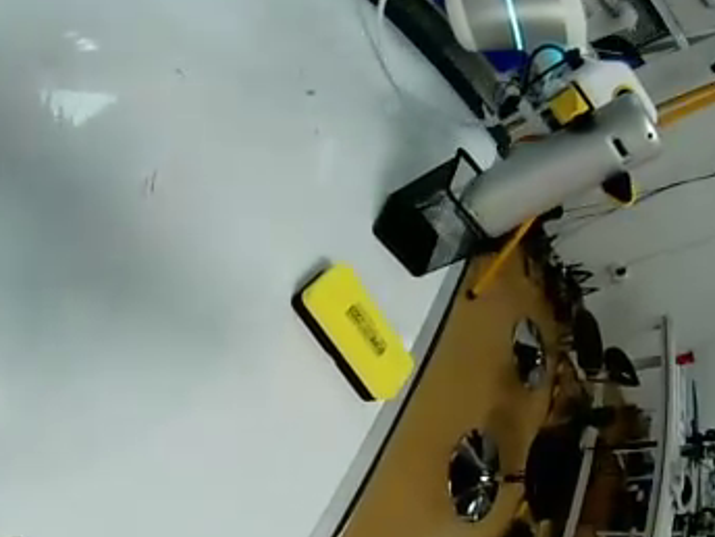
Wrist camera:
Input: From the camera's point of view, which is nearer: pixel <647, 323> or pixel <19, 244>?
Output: Pixel <19, 244> is in front.
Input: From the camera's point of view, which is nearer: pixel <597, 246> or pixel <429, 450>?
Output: Pixel <429, 450> is in front.
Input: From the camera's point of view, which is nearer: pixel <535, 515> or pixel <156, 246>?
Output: Pixel <156, 246> is in front.
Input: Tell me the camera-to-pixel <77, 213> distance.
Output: Somewhere near 0.25m.
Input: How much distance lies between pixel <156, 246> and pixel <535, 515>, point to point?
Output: It's about 1.48m.
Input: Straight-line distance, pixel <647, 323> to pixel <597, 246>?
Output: That's roughly 0.75m.
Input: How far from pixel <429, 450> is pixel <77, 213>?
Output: It's about 1.48m.
